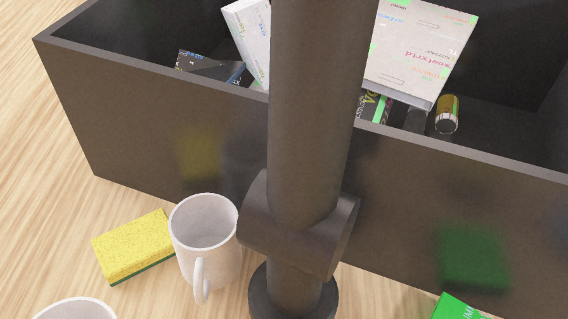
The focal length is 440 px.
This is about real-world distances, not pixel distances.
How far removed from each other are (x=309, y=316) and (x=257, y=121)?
0.682 ft

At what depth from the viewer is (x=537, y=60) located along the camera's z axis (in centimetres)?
66.4

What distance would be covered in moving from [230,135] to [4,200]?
35.8cm

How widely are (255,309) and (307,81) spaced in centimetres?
29.6

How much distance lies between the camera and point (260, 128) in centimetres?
41.8

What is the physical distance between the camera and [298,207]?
0.31 meters

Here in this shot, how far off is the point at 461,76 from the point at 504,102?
0.09 meters

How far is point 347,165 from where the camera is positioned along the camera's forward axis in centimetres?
41.0

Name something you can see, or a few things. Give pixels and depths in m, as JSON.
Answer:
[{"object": "battery", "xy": [447, 114], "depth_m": 0.668}, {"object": "box", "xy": [251, 35], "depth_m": 0.476}, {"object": "book", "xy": [414, 50], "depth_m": 0.546}, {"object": "mug", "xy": [205, 231], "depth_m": 0.538}]

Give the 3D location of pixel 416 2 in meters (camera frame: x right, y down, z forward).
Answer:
(0.190, -0.227, 0.626)

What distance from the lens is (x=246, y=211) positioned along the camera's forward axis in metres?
0.35

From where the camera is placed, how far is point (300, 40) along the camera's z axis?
22.3 centimetres

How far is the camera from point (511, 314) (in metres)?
0.48

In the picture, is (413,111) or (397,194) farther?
(413,111)

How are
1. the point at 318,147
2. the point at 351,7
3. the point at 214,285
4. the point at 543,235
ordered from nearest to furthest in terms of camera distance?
the point at 351,7
the point at 318,147
the point at 543,235
the point at 214,285

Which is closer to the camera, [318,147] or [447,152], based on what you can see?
[318,147]

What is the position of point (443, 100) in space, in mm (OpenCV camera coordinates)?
(255, -95, 696)

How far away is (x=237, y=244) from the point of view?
0.48 m
